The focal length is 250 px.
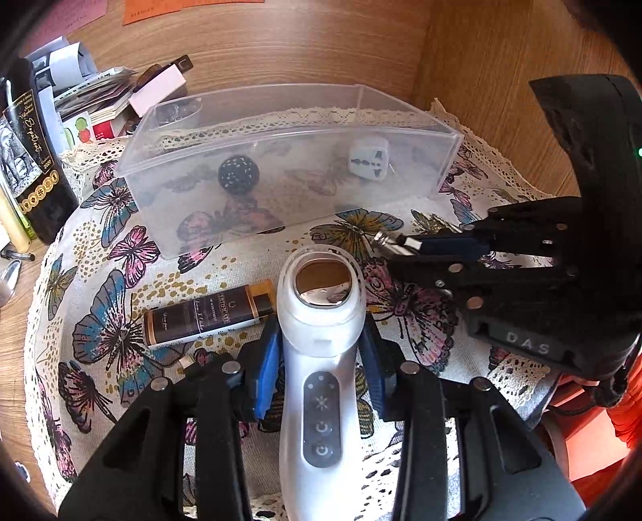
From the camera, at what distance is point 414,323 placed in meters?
0.135

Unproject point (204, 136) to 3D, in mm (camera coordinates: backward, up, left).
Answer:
(-246, 148, 141)

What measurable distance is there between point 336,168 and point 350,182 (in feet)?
0.065

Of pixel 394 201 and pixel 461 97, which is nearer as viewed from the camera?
pixel 394 201

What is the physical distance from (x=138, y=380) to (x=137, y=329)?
31mm

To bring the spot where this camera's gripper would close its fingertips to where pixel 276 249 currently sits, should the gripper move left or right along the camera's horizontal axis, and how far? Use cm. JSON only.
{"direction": "left", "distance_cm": 2.9}

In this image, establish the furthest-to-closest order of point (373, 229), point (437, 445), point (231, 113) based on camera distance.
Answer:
point (231, 113) > point (373, 229) > point (437, 445)

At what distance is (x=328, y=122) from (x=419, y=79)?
10.07 inches

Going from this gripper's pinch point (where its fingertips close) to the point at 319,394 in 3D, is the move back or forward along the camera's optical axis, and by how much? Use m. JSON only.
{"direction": "back", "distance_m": 0.044}

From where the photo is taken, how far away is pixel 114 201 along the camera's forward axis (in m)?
0.165

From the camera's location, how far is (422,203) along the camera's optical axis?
21.7cm

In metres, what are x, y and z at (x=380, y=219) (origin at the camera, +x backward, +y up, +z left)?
(-0.189, 0.031, -0.046)

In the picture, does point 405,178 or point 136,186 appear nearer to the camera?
point 136,186

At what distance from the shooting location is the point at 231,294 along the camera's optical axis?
124 mm

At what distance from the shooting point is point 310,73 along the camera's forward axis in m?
0.318

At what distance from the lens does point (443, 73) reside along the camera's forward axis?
31.4cm

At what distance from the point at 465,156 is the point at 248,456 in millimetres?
453

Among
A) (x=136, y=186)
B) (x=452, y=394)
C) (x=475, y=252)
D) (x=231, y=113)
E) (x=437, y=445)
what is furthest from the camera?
(x=231, y=113)

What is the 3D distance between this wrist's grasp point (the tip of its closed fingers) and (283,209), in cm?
7.9

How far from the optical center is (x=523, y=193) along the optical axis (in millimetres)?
271

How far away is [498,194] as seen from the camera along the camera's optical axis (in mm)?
234

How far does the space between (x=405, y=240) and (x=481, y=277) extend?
0.064 metres

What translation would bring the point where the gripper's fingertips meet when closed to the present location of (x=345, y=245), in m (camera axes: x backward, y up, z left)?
(-0.038, 0.044, -0.017)

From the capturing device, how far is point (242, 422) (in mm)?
90

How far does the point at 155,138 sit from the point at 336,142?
0.202 m

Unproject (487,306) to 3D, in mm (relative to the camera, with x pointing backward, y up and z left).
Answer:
(-81, -19, -66)

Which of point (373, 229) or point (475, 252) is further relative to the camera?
point (373, 229)
